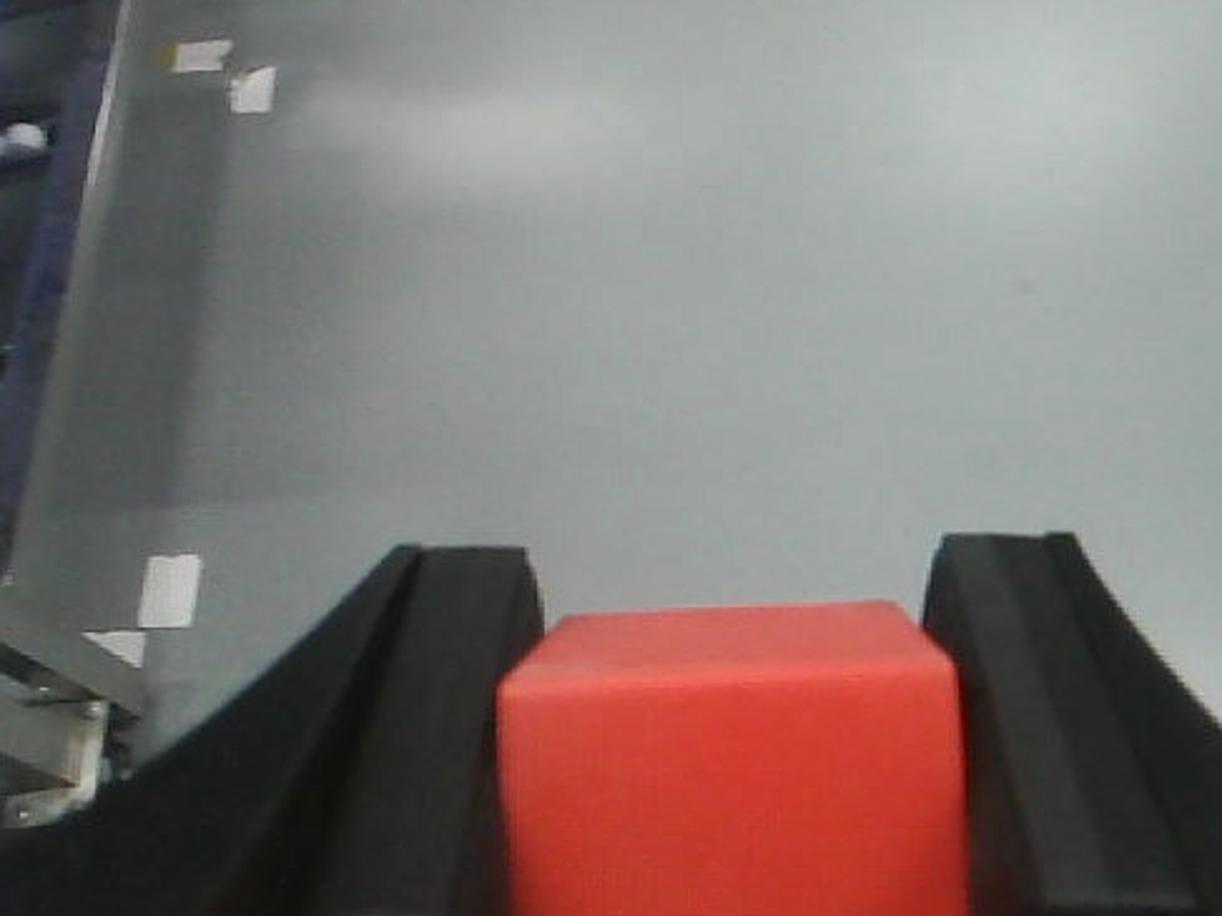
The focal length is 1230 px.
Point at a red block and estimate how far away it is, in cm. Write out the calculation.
Pixel: (731, 781)
Edge pixels: (506, 798), (962, 784)
Span in the image = √((962 − 506)² + (798 − 784)²) = 456 px
Physical span ≈ 3.9 cm
Depth = focal length × physical span / span in the image = 1230 × 3.9 / 456 = 10.5 cm
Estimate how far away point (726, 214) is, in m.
1.364
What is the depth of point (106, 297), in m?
1.310
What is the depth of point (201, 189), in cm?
138.3
